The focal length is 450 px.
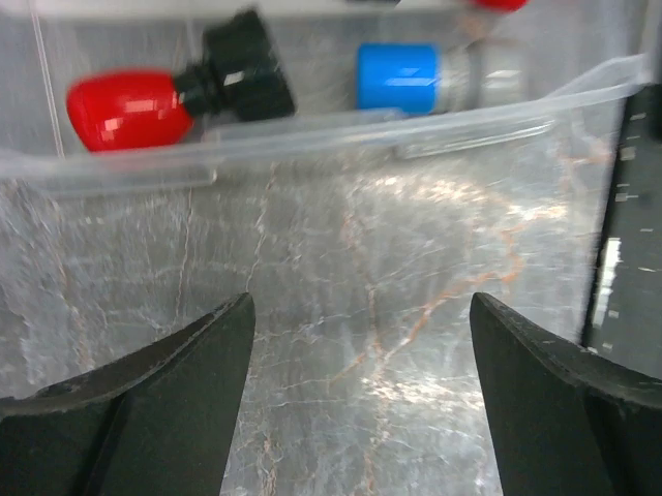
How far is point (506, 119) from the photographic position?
20.5cm

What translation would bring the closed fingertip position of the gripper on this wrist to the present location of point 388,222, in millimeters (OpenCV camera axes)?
(16, -31, 58)

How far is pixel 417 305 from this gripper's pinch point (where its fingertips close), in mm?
68

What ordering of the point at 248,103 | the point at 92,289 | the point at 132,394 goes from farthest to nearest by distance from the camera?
1. the point at 92,289
2. the point at 248,103
3. the point at 132,394

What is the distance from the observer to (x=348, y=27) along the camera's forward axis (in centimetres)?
20.4

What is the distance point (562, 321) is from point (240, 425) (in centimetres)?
16.1

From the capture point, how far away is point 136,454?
0.075 metres

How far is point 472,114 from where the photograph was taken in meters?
0.173

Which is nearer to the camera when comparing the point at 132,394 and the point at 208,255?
the point at 132,394

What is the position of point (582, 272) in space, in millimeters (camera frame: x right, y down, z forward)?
(124, 12, 211)

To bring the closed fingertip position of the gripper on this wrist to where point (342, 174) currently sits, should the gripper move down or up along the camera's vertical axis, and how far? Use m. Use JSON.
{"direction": "up", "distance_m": 0.053}

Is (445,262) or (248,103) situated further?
(445,262)

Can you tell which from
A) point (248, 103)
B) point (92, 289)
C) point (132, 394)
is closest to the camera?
point (132, 394)

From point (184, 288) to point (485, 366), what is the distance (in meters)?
0.136

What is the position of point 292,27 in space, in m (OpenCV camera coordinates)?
(-0.017, -0.100, 0.203)

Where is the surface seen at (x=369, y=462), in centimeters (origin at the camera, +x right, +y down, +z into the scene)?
(1.9, 10.2, 21.0)

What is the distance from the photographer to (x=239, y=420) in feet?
0.681

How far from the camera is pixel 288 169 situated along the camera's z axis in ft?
0.673

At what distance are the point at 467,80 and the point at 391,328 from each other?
0.369 ft

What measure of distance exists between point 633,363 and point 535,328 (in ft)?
0.490

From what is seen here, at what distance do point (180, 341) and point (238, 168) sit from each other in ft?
0.377

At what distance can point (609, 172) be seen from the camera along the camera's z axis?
0.210 meters

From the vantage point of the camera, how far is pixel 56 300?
204mm

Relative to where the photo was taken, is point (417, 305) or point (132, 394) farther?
point (417, 305)

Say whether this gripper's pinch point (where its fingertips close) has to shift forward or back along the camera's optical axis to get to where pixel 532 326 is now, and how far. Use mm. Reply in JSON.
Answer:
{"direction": "back", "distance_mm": 39}

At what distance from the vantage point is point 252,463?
0.684 feet
